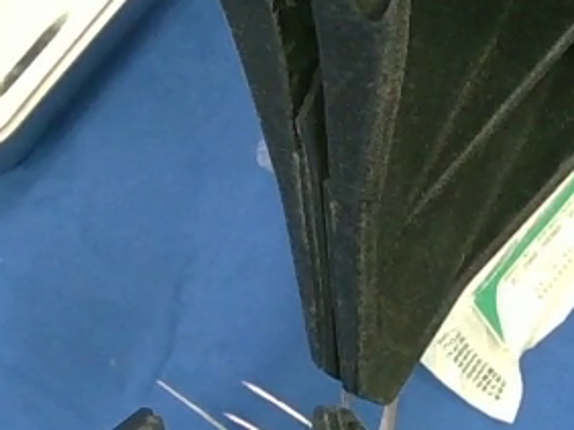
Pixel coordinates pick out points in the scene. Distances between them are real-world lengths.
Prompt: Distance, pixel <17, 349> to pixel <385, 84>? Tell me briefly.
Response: Between pixel <17, 349> and pixel <385, 84>, the distance is 24.3 cm.

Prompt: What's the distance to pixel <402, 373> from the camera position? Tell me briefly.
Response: The camera sees pixel <402, 373> at a depth of 15.2 cm.

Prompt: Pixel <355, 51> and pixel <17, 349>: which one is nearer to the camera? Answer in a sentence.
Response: Between pixel <355, 51> and pixel <17, 349>, the one more in the foreground is pixel <355, 51>.

